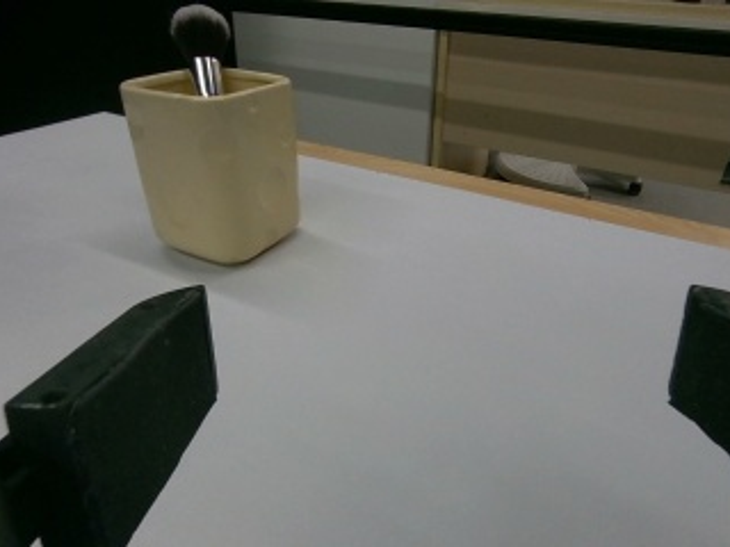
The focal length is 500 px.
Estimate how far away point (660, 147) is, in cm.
130.5
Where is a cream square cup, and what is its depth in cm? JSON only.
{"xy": [215, 153], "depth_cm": 28.1}
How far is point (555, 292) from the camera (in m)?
0.314
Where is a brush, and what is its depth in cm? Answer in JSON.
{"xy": [199, 26], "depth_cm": 31.9}
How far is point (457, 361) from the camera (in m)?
0.257
